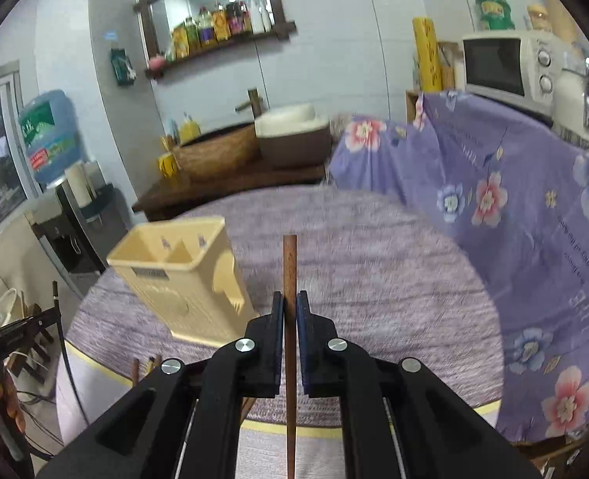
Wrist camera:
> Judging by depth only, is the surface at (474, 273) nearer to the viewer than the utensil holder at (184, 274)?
nope
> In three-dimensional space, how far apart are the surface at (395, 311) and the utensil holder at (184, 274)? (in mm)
My estimate is 247 mm.
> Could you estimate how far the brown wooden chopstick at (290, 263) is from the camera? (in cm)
It's about 11.8 cm away.
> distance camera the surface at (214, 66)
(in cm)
The depth is 89.0 cm.
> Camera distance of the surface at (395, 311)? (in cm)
That's 27.6 cm.
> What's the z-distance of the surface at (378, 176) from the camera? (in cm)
About 68.4 cm from the camera.
